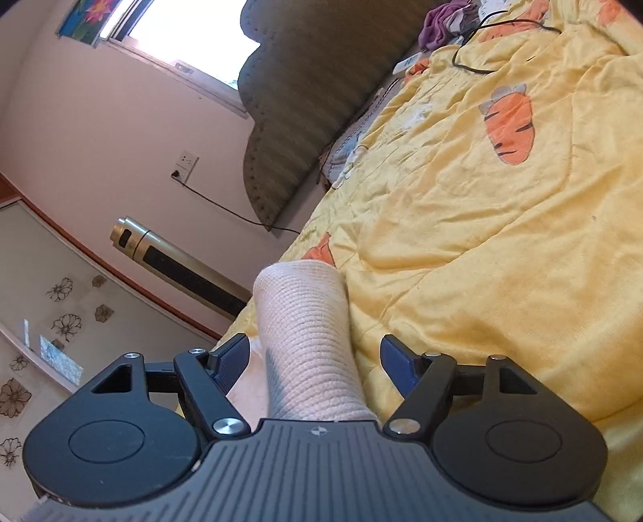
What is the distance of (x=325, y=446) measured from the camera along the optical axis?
0.052 metres

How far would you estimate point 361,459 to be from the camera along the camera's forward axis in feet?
0.157

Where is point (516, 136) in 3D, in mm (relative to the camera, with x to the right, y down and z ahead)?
(124, -84, 144)

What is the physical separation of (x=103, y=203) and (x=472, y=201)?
1.737m

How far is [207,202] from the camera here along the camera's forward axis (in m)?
1.336

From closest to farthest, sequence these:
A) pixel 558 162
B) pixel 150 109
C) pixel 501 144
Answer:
pixel 558 162
pixel 501 144
pixel 150 109

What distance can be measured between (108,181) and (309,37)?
1.226 m

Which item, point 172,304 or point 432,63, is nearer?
point 432,63

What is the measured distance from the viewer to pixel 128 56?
39.51 inches

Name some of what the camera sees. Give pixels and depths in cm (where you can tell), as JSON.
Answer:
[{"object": "sleeve", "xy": [305, 321]}, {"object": "yellow carrot-print quilt", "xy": [482, 224], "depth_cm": 14.2}, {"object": "black cable", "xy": [468, 68]}]

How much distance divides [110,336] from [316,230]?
4.104 ft

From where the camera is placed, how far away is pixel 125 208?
4.351 feet

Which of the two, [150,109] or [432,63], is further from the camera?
[150,109]

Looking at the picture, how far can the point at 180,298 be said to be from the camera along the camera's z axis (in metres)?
1.551

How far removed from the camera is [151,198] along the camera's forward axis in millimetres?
1315

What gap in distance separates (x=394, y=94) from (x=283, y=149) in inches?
24.21

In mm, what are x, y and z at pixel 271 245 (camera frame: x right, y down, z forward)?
(-222, -119, 1424)

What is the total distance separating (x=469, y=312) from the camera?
4.53 inches
